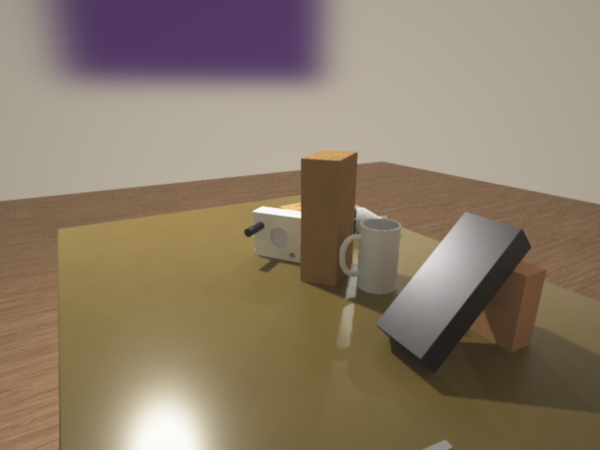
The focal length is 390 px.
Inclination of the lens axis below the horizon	18 deg
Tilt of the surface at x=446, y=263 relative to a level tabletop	43 deg
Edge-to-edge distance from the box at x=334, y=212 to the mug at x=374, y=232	0.005 m
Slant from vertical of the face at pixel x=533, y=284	0 deg
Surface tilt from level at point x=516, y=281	90 deg
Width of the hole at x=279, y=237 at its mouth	0.043 m
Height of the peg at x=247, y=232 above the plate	0.049 m
